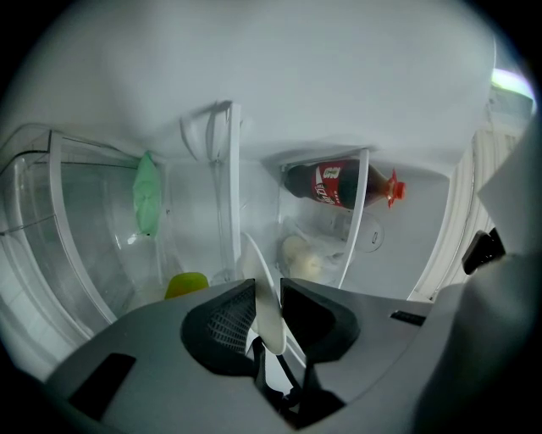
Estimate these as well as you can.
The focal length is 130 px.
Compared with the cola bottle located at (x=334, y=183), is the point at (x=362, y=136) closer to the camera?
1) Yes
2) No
1
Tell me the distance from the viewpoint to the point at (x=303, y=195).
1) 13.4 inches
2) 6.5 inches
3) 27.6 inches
1
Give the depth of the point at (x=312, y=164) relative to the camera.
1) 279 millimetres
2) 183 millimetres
1
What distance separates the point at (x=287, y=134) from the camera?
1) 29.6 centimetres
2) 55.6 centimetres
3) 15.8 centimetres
3
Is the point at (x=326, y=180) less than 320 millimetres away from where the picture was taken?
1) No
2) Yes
2
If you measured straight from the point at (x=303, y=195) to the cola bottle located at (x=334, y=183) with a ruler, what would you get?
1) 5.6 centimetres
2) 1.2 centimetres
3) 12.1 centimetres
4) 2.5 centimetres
3
